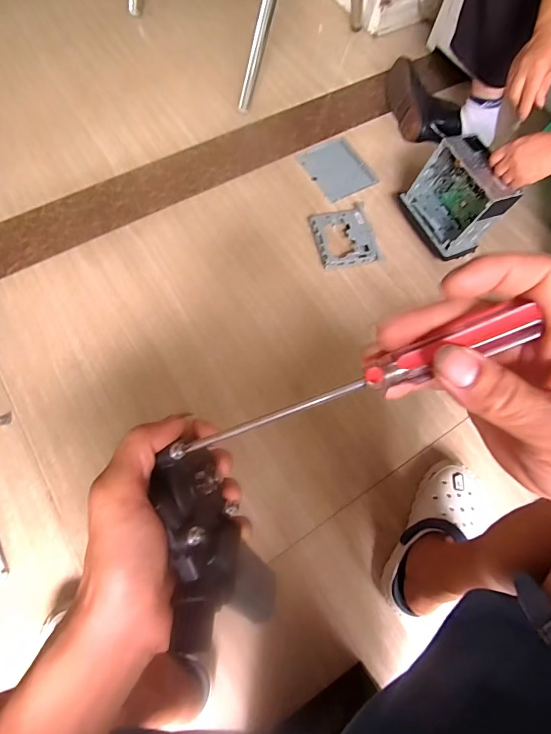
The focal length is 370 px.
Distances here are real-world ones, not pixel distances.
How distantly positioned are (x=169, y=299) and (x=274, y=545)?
54.4 centimetres

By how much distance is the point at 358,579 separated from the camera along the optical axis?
2.157ft

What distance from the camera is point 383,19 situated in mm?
1083

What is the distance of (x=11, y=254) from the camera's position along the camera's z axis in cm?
83.9

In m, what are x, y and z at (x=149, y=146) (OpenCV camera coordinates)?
(-0.326, -0.570, 0.945)

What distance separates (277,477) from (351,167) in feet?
2.625

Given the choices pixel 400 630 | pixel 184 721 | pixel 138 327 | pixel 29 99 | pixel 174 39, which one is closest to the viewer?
pixel 184 721

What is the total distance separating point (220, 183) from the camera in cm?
92.2

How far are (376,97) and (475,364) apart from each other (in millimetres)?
1210

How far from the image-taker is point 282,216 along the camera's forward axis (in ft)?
2.912

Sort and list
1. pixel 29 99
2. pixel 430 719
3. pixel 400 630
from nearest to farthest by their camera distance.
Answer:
pixel 430 719 → pixel 400 630 → pixel 29 99

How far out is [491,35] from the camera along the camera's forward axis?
771 millimetres

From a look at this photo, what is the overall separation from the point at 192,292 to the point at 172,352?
14.7 cm

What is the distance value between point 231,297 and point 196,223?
8.45 inches

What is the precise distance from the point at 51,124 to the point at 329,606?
1.258m

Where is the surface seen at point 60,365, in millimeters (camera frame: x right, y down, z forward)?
(-442, -2, 753)

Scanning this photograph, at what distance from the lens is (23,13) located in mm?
1083

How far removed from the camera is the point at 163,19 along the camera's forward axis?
1.101 meters

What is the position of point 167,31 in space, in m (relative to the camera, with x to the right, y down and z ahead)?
(-0.319, -0.994, 1.084)

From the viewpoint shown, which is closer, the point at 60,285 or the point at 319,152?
the point at 60,285

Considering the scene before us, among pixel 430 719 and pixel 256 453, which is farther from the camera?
pixel 256 453

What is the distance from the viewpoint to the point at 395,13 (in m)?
1.072

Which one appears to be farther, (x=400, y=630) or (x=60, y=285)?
(x=60, y=285)
